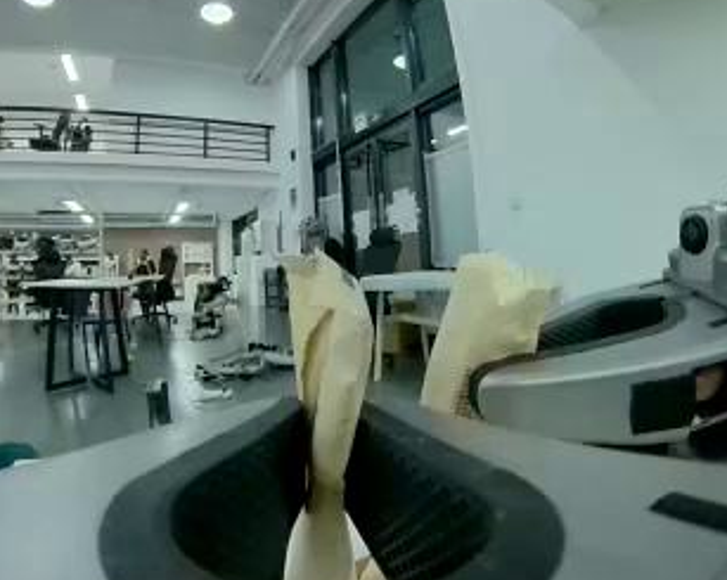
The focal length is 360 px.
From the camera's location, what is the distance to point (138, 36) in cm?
471.3

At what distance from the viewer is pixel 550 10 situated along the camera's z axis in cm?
221.6

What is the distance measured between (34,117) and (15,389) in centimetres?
569.6

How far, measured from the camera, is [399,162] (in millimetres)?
4532

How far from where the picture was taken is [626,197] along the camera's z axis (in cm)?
220.0

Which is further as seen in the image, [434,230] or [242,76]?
[242,76]

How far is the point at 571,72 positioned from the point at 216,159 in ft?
18.682

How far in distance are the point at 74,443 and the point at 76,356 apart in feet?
5.541

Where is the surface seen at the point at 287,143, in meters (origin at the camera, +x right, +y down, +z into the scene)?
(-1.389, -2.727, 6.178)

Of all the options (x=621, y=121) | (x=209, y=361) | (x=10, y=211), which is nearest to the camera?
(x=621, y=121)

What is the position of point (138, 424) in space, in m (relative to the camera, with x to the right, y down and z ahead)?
(-1.220, 0.799, 1.755)

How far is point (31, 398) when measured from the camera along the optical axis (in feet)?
5.949

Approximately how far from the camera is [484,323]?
0.131m

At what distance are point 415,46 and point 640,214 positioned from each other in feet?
11.069

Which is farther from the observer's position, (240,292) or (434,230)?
(240,292)

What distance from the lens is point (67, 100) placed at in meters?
4.910

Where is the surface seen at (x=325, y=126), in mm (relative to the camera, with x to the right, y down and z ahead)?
(-630, -2864, 5827)

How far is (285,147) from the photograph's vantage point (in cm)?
623.0

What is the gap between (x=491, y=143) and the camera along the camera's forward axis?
2964 mm

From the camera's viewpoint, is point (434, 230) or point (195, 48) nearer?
point (434, 230)

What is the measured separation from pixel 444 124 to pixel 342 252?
250.4cm

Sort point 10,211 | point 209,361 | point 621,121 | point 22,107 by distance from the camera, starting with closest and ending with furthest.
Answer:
point 621,121, point 209,361, point 22,107, point 10,211

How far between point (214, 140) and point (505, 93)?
5.333 meters
